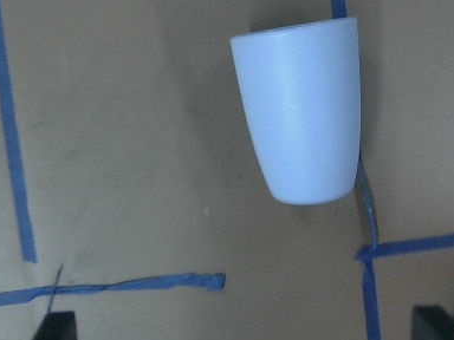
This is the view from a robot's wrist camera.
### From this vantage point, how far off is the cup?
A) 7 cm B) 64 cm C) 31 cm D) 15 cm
C

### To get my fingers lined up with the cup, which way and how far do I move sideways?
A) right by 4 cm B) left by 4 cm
A

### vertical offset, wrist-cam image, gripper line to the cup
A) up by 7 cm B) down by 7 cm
A

